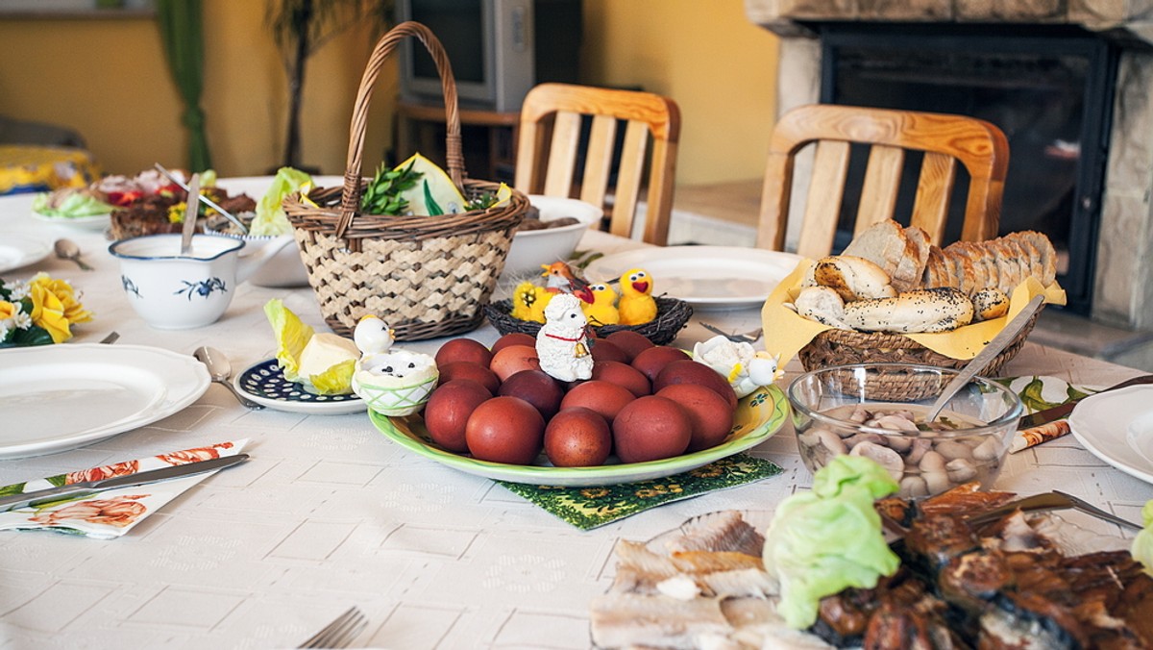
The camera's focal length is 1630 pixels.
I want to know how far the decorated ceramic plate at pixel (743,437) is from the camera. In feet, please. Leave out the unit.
4

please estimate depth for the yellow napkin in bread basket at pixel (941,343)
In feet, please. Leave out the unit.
4

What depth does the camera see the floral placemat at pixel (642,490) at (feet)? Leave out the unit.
4

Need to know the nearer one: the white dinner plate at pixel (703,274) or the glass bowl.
glass bowl

